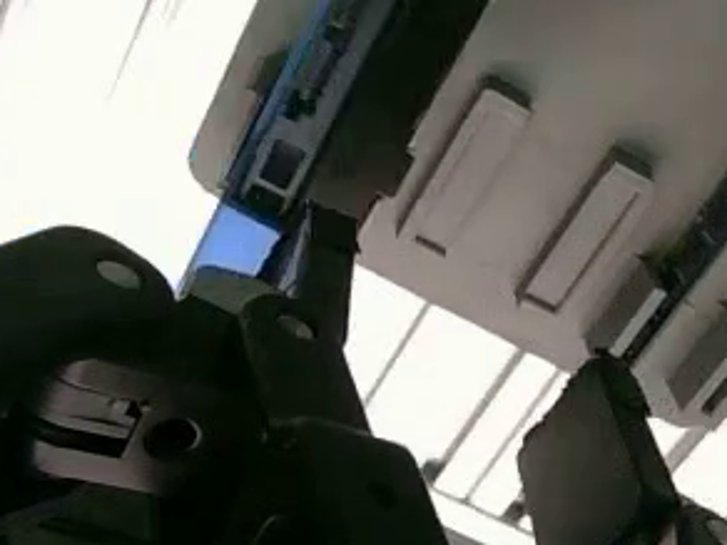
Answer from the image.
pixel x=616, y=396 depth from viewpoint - 0.14 m
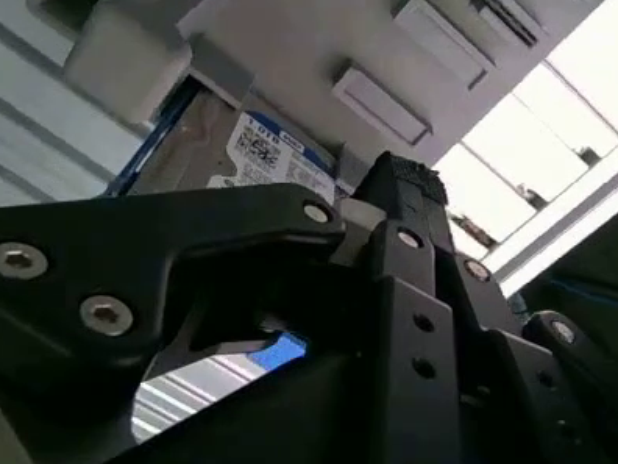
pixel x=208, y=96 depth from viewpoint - 0.30 m
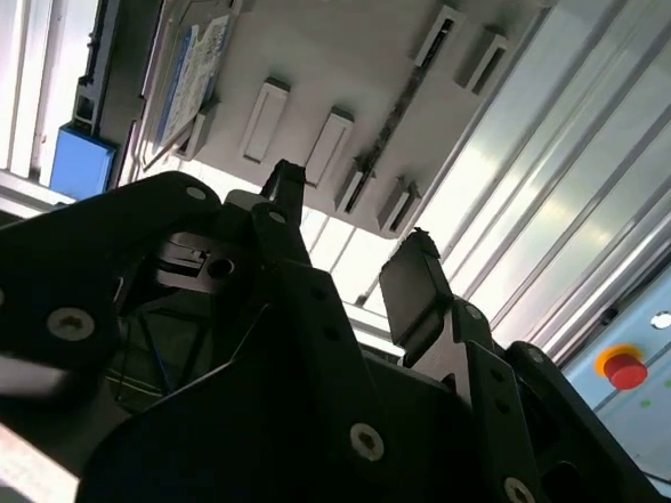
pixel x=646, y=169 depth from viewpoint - 0.34 m
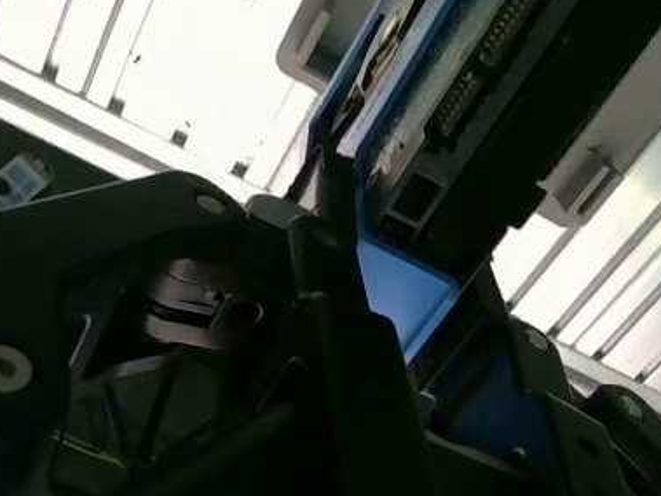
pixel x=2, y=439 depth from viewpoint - 0.06 m
